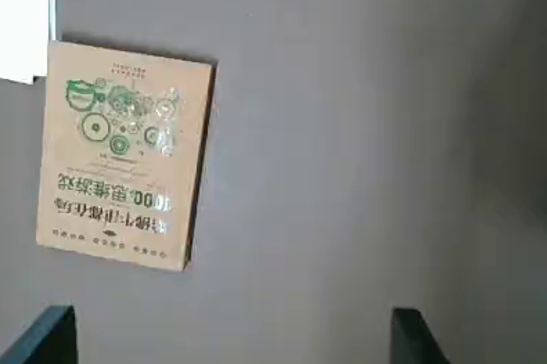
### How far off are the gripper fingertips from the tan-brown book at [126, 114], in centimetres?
It's 44.1 cm.

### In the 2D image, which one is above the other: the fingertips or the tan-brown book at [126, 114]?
The tan-brown book at [126, 114] appears above the fingertips in the 2D image.

